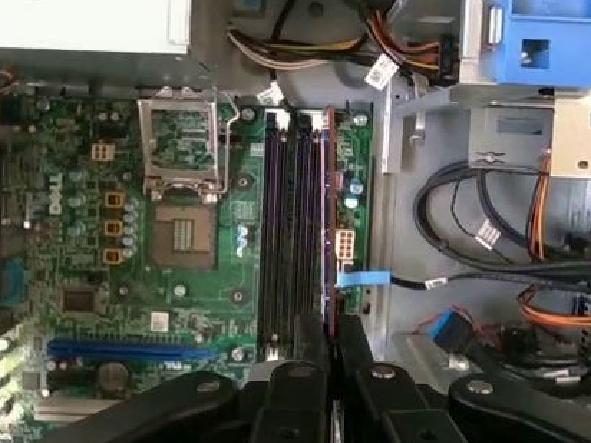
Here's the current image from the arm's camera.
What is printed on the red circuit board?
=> The circuit board is green, not red, and it has a Dell logo on it.
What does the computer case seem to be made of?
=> The computer case seems to be made of metal.
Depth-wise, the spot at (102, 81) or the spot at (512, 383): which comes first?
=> The spot at (512, 383).
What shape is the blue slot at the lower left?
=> The blue slot is a long, narrow bar.
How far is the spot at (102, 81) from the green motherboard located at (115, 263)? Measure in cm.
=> 11.5 cm.
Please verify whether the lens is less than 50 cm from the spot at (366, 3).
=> Yes.
